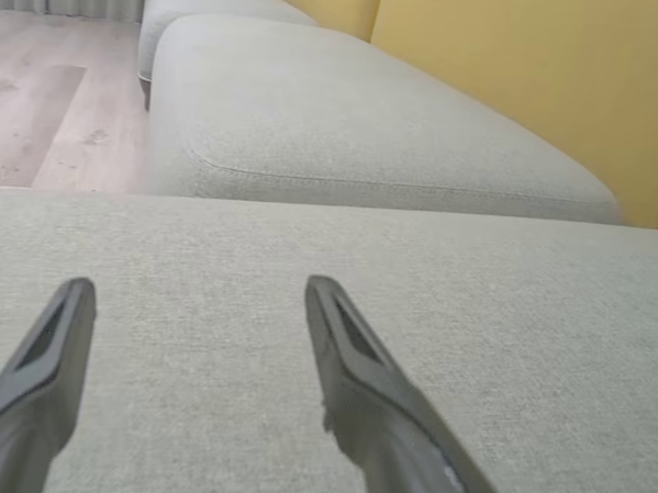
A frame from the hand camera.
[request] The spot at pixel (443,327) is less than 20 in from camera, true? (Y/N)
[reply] Y
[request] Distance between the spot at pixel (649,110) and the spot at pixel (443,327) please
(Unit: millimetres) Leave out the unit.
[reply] 633
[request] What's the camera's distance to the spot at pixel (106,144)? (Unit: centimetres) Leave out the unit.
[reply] 139.1
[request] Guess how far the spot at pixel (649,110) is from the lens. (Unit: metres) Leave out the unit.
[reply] 0.776
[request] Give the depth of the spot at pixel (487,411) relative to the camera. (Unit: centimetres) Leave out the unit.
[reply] 24.0
